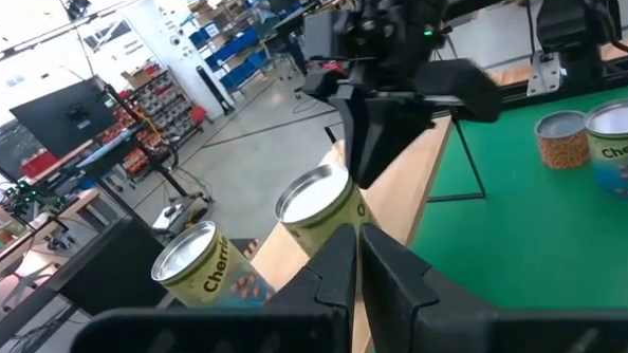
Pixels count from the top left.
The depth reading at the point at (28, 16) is 4.23 metres.
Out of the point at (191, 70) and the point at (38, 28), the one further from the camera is the point at (191, 70).
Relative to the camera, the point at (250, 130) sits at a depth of 4.82 metres.
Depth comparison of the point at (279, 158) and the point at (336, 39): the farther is the point at (279, 158).
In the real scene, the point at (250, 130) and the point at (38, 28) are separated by 2.82 metres, point to point.
